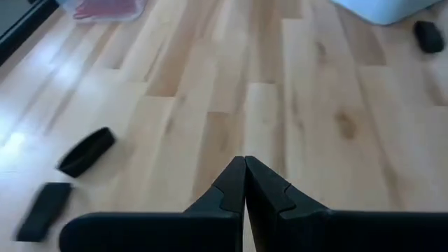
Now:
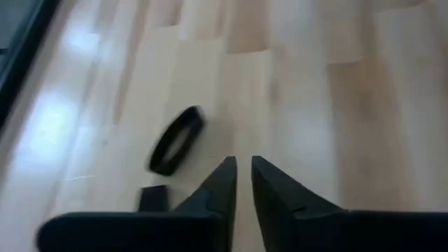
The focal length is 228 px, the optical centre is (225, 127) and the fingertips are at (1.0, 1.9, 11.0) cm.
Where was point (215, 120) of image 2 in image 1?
[122, 140]
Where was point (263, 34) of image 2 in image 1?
[176, 85]
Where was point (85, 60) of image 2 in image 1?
[37, 82]
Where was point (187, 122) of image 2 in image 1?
[98, 138]
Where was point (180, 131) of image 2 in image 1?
[93, 143]
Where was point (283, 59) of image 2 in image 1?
[182, 105]
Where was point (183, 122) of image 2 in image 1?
[95, 137]
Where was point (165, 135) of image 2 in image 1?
[80, 145]
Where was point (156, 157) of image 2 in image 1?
[67, 160]
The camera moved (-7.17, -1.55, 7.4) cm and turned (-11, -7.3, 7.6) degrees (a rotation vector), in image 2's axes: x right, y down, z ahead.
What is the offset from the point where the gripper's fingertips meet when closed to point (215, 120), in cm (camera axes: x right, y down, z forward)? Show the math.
Same point in image 1: (122, 140)
Lens distortion: small
Corrected for the turn = (122, 140) rotated by (11, 7.3, -7.6) degrees = (155, 108)
Disparity in x = 155 − 215 = -60 px
Pixels from centre = 155 − 225 = -70 px
Depth = (focal length × move right − pixels from centre × move ahead) / disparity = (228 × (-7.17) − (-70) × 7.4) / (-60) = (-1634.76 − (-518)) / (-60) = -1116.76 / (-60) = 18.6 cm
Right of the camera = (x − centre x) × depth / focal length = (215 − 225) × 18.6 / 228 = -0.8 cm
Down from the camera = (y − centre y) × depth / focal length = (120 − 127) × 18.6 / 228 = -0.6 cm
Offset = (right, down, depth) − fingertips = (-0.8, -0.6, 18.6) − (1.0, 1.9, 11.0) = (-1.8, -2.5, 7.6) cm
Between the fingers? no
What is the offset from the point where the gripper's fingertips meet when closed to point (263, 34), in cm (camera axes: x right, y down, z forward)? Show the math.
Same point in image 1: (176, 85)
Lens distortion: small
Corrected for the turn = (176, 85) rotated by (11, 7.3, -7.6) degrees = (196, 44)
Disparity in x = 196 − 263 = -67 px
Pixels from centre = 196 − 225 = -29 px
Depth = (focal length × move right − pixels from centre × move ahead) / disparity = (228 × (-7.17) − (-29) × 7.4) / (-67) = (-1634.76 − (-214.6)) / (-67) = -1420.16 / (-67) = 21.2 cm
Right of the camera = (x − centre x) × depth / focal length = (263 − 225) × 21.2 / 228 = 3.5 cm
Down from the camera = (y − centre y) × depth / focal length = (34 − 127) × 21.2 / 228 = -8.6 cm
Offset = (right, down, depth) − fingertips = (3.5, -8.6, 21.2) − (1.0, 1.9, 11.0) = (2.5, -10.5, 10.2) cm
Between the fingers? no
